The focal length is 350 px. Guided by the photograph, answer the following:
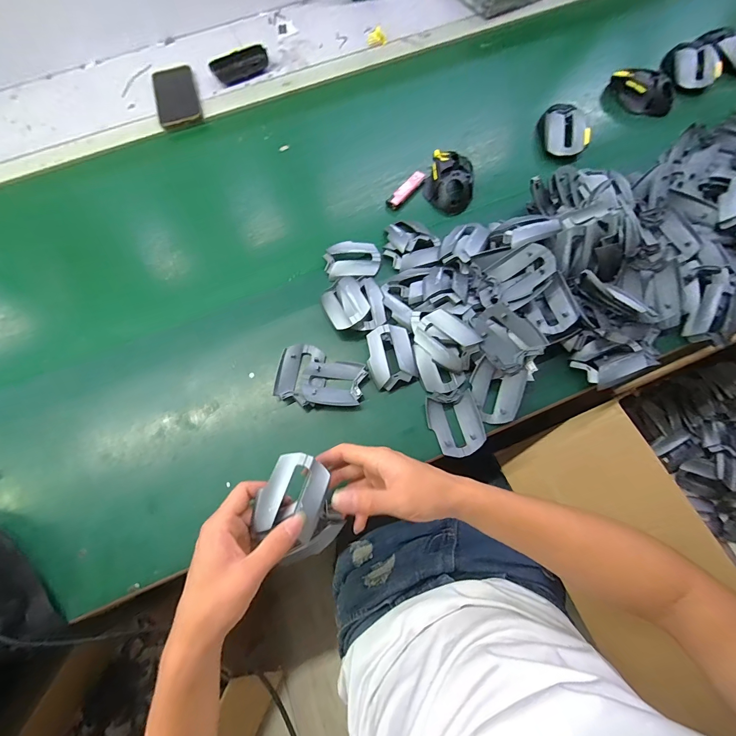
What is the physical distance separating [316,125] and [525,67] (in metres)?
0.634

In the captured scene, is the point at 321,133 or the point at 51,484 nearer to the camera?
the point at 51,484

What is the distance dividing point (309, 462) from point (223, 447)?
14.8cm

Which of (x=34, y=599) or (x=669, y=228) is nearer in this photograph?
(x=34, y=599)

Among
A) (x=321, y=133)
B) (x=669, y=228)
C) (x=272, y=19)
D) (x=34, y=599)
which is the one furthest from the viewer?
(x=272, y=19)

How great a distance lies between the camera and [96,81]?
2.188 feet

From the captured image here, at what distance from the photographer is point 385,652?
38.6 cm

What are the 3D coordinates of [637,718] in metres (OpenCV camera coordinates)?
(0.182, 0.237, 0.233)

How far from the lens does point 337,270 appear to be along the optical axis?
48.4 centimetres

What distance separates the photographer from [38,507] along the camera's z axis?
15.86 inches

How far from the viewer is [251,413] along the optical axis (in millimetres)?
437

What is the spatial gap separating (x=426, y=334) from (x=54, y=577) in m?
0.504

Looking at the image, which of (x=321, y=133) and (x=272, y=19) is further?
(x=272, y=19)

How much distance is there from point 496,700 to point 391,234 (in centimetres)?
51.6

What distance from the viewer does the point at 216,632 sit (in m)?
0.262

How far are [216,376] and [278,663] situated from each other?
32.79 inches

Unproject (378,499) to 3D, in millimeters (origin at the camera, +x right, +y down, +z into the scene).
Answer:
(9, 113, 298)

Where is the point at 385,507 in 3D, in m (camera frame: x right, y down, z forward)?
(0.015, 0.121, 0.298)

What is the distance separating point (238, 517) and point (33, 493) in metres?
0.300

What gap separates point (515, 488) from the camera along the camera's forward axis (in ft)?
1.603

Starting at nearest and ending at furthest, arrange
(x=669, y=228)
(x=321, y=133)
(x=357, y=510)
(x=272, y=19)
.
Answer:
(x=357, y=510) → (x=669, y=228) → (x=321, y=133) → (x=272, y=19)

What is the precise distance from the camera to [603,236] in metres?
0.418

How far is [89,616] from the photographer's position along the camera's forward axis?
0.372 metres
